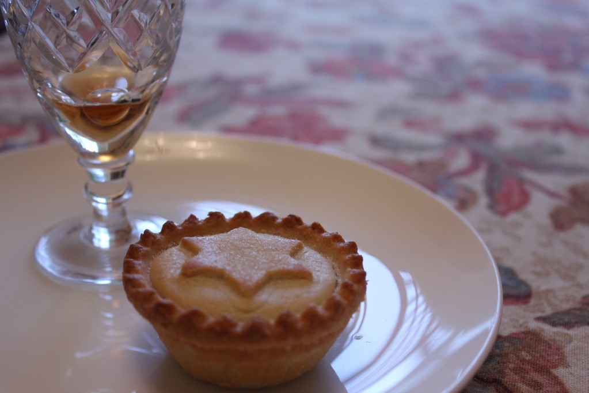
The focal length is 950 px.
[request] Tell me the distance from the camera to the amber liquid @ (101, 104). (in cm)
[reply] Seen from the camera, the amber liquid @ (101, 104) lies at a depth of 30.1 cm.
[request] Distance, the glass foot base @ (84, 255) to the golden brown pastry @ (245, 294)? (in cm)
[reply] From the glass foot base @ (84, 255) to the golden brown pastry @ (245, 294) it is 8.2 cm.
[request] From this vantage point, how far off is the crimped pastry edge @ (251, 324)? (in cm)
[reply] Along the camera's viewing axis, the crimped pastry edge @ (251, 324) is 23.9 cm out.
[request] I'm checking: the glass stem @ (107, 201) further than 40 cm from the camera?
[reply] Nope
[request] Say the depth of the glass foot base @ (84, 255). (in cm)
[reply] Relative to the camera, the glass foot base @ (84, 255) sits at a depth of 31.0 cm.
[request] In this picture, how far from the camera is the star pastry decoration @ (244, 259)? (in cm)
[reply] The z-distance from the camera to the star pastry decoration @ (244, 259) is 26.3 cm.
